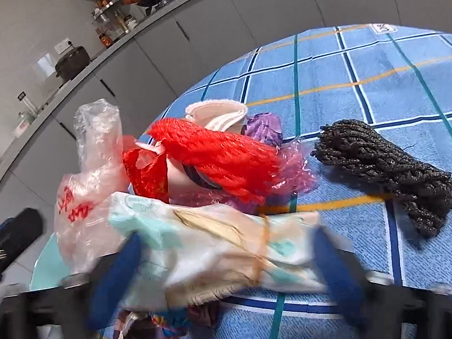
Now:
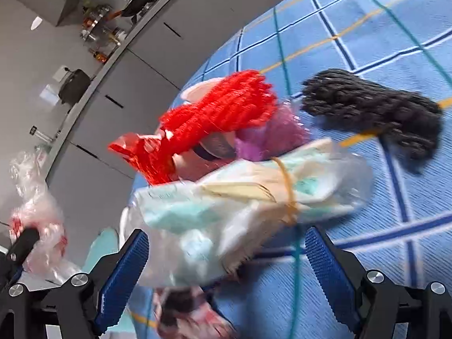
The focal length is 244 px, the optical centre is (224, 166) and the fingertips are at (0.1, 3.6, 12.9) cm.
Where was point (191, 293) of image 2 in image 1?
[153, 324]
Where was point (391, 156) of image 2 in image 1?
[396, 226]
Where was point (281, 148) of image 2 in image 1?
[282, 191]
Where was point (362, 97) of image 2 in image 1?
[384, 160]
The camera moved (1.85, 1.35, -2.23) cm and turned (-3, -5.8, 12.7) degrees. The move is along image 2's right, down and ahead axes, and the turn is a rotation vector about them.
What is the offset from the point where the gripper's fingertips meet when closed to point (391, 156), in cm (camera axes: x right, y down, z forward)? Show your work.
Match in image 1: (396, 226)
Lens distortion: too large to triangulate
Estimated depth ≈ 14.9 cm
Right of the camera ≈ 12.3 cm
Down from the camera ≈ -0.7 cm
Offset = (right, down, depth) − fingertips = (12.3, -0.7, 14.9) − (0.1, 3.6, 12.9) = (12.2, -4.3, 2.0) cm
If I closed now, would that point be between the fingertips? no
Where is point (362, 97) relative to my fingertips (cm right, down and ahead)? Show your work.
Match in image 1: (384, 160)
Lens distortion: too large to triangulate
Estimated depth ≈ 15.0 cm
Right of the camera ≈ 9.9 cm
Down from the camera ≈ -5.0 cm
Offset = (right, down, depth) − fingertips = (9.9, -5.0, 15.0) − (0.1, 3.6, 12.9) = (9.8, -8.6, 2.1) cm
If I closed now, would that point be between the fingertips? no
